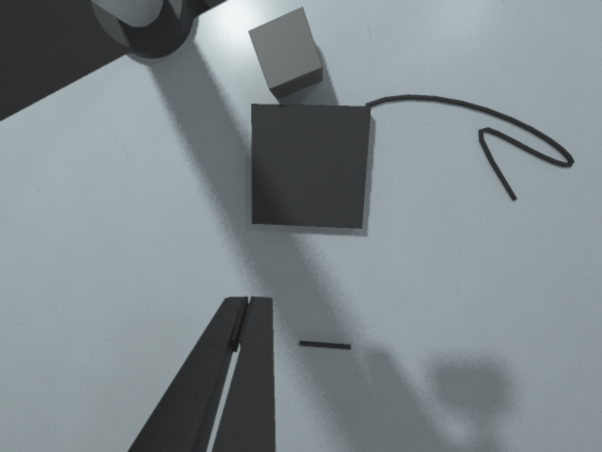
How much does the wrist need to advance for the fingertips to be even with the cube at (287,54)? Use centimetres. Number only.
19.6

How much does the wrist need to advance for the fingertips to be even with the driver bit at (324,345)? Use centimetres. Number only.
18.5

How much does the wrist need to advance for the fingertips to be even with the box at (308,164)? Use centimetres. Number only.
20.2

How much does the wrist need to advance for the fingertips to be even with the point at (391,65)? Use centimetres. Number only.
23.8

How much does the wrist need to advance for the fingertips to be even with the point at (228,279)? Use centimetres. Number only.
20.8

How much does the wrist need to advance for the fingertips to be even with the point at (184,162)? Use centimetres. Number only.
23.3

